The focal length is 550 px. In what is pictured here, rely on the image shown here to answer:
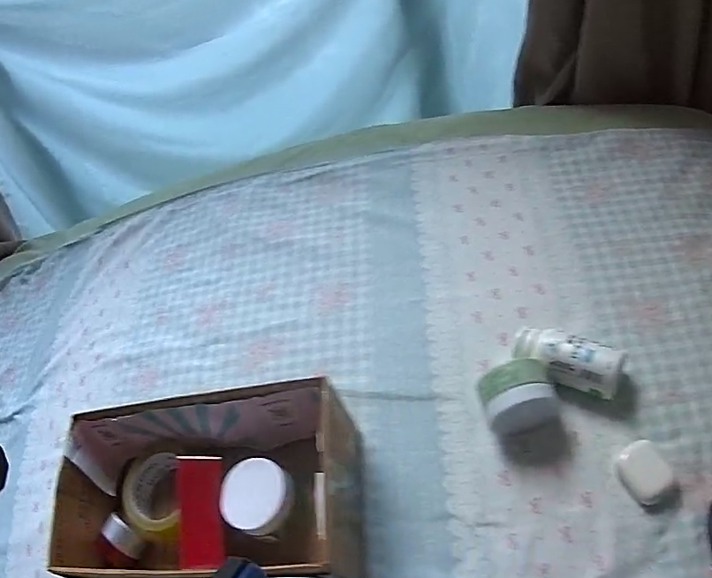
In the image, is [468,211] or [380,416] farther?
[468,211]

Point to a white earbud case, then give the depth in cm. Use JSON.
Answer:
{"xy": [644, 475], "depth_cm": 39.3}

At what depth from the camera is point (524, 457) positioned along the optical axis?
1.496ft

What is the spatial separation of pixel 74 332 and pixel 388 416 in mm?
549

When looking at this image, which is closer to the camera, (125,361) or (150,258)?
(125,361)

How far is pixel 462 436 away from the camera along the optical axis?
1.601ft

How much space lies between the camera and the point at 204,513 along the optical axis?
1.473 feet

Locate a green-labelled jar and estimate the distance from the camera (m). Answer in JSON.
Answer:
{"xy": [520, 400], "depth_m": 0.432}

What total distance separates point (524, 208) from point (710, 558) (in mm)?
461

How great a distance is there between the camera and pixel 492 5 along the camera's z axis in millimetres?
887

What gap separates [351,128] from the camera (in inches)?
43.50

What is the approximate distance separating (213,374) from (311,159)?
387 mm

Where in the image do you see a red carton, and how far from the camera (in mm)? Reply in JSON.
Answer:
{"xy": [200, 519], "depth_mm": 446}

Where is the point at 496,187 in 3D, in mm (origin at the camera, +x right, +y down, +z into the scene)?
(178, -138, 692)

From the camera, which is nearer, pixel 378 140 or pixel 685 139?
pixel 685 139

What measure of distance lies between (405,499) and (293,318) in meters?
0.264

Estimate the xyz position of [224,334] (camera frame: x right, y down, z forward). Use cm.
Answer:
(-16.4, 4.9, 66.3)

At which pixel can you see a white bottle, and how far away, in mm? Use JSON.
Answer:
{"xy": [573, 356], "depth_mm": 461}

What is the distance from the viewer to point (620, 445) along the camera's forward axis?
1.419 ft

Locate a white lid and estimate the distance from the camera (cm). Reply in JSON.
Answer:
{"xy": [255, 494], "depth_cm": 45.1}

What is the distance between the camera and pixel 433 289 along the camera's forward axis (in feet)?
2.002

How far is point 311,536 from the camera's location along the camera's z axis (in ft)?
1.515

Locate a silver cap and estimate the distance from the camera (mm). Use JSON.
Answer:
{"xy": [118, 538], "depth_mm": 472}
